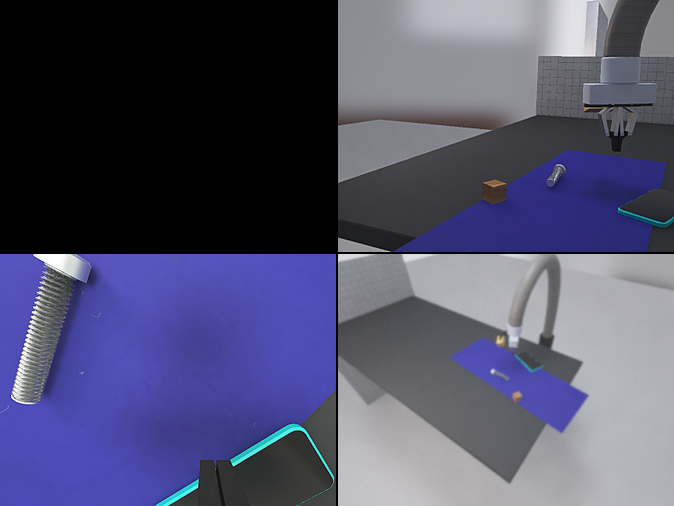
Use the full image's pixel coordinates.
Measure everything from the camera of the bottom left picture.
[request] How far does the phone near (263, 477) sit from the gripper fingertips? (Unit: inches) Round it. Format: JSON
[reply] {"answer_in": 4}
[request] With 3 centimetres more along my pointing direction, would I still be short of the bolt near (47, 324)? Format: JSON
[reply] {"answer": true}
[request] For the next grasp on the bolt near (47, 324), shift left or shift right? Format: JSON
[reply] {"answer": "left"}
